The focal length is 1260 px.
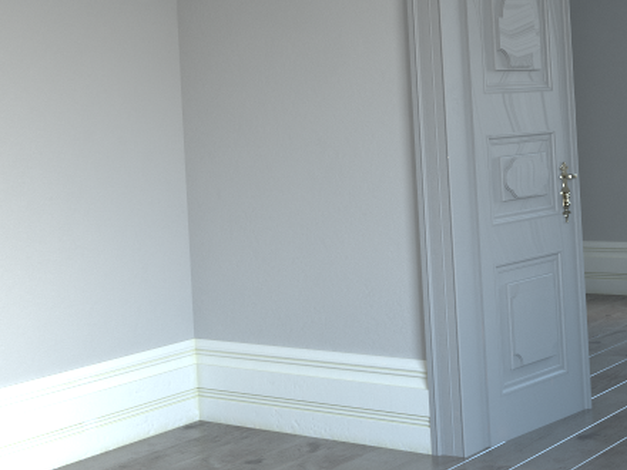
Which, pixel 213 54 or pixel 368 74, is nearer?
pixel 368 74

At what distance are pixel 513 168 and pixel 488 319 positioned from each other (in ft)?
2.03

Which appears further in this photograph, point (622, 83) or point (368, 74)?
point (622, 83)

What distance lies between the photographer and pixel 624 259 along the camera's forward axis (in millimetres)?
8755

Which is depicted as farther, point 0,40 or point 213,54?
point 213,54

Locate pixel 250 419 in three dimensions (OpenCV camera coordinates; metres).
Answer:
(-0.28, 0.79, 5.55)

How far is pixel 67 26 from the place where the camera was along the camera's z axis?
199 inches

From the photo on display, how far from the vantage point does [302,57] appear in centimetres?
523

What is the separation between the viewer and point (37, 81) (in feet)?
16.2

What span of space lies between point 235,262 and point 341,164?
72 centimetres

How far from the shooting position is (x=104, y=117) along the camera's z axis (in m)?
5.24

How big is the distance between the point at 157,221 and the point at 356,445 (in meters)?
1.27

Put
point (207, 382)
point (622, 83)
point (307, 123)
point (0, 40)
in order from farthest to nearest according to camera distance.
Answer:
1. point (622, 83)
2. point (207, 382)
3. point (307, 123)
4. point (0, 40)

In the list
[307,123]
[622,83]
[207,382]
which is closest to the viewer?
[307,123]

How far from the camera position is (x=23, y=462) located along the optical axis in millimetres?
4874

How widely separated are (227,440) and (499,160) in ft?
5.28

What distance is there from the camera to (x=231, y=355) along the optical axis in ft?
18.3

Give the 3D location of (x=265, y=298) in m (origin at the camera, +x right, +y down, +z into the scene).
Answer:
(-0.21, 0.27, 5.48)

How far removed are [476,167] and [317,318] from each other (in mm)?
930

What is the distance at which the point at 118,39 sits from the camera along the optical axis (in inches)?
209

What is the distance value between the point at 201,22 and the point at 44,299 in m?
1.43

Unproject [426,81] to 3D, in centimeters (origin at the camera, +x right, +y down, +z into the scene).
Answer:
(43, -59, 488)

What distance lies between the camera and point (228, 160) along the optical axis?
18.1ft
